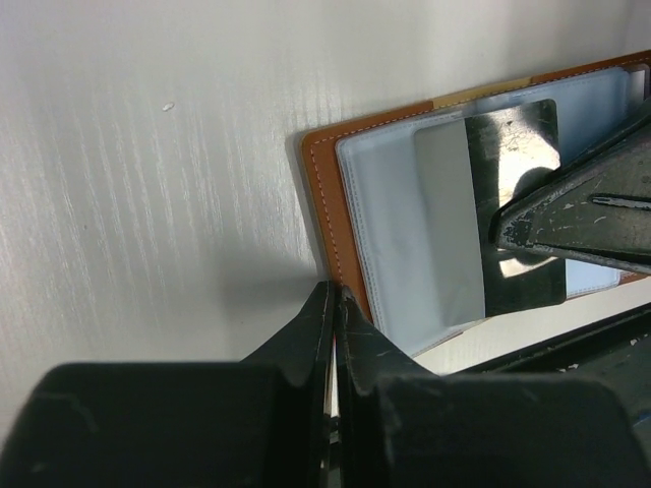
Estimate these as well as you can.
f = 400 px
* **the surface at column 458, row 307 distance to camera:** 0.173 m
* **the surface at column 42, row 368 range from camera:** 0.119 m
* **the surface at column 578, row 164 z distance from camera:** 0.153 m
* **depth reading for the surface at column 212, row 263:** 0.132 m
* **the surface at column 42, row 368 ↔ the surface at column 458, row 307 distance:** 0.153 m
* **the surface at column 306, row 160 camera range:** 0.135 m
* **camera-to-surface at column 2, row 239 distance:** 0.107 m
